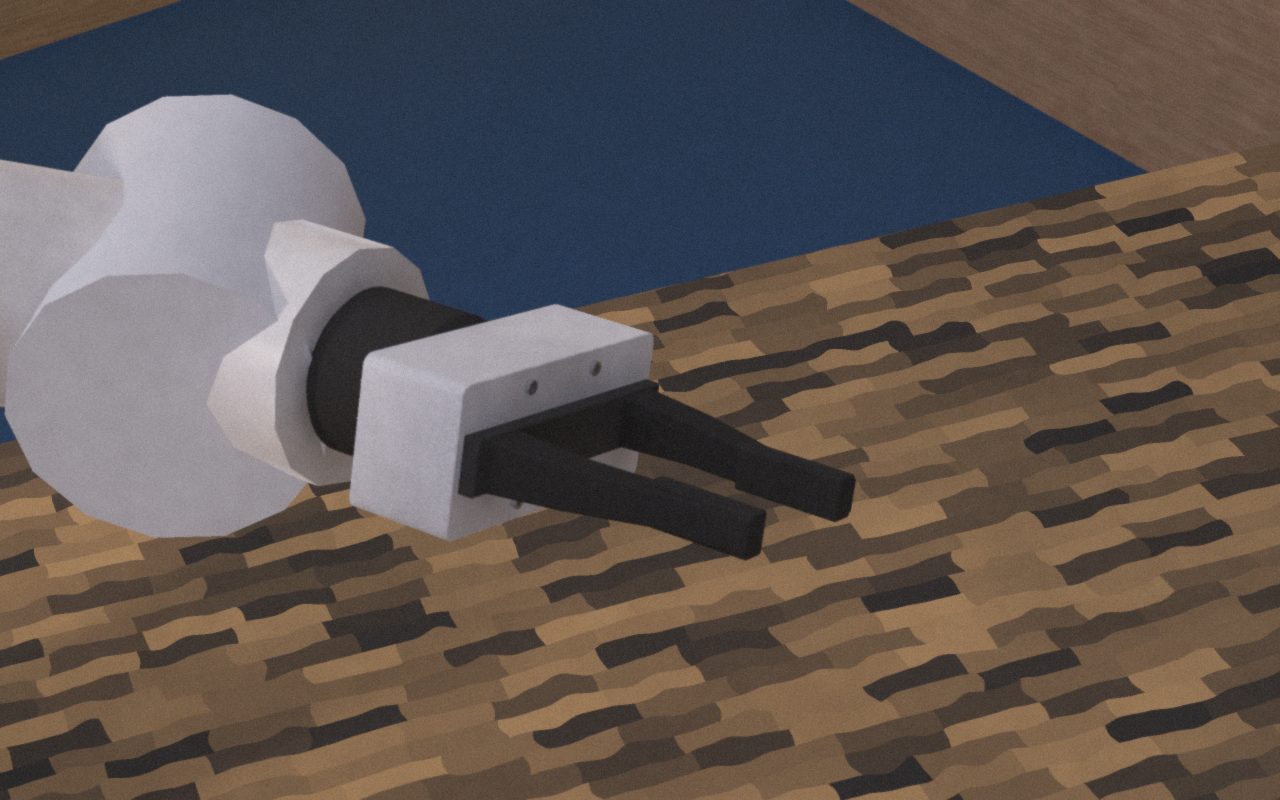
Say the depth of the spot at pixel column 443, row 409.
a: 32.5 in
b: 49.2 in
a: 32.5 in
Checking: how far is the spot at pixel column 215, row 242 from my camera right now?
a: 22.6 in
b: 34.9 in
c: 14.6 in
b: 34.9 in
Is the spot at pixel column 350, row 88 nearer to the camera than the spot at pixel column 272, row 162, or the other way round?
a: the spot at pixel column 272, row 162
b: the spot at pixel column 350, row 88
a: the spot at pixel column 272, row 162
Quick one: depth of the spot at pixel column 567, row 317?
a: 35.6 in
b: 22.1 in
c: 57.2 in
a: 35.6 in
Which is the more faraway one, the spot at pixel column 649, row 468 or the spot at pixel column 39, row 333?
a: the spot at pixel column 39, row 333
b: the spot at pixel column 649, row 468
b: the spot at pixel column 649, row 468
